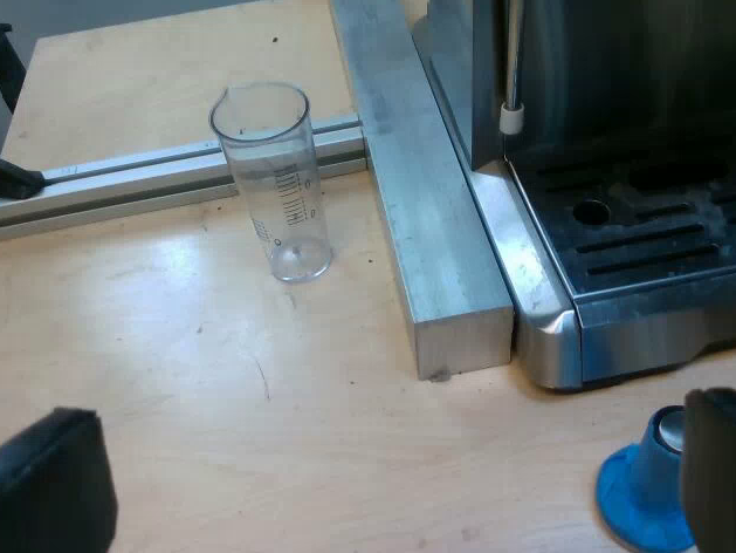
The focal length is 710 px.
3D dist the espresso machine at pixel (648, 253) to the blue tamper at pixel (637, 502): 12.1 centimeters
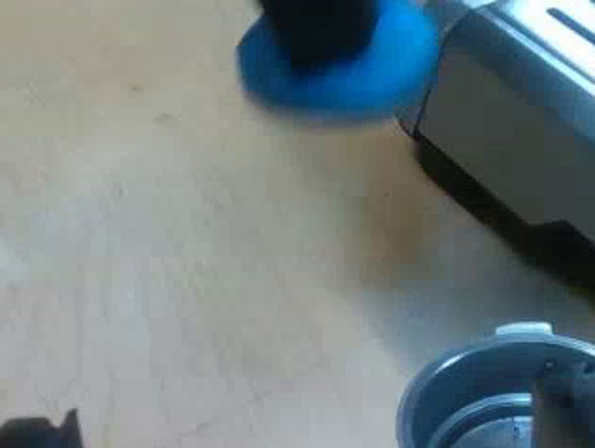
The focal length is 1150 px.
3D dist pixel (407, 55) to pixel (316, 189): 10.6 centimeters
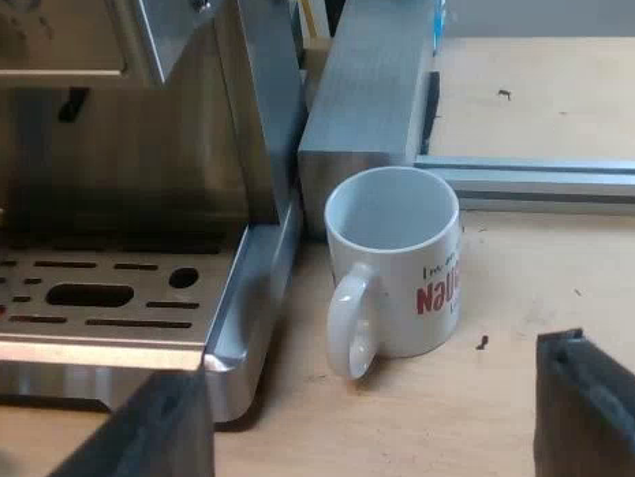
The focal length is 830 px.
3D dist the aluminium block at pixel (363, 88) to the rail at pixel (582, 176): 17.5 centimeters
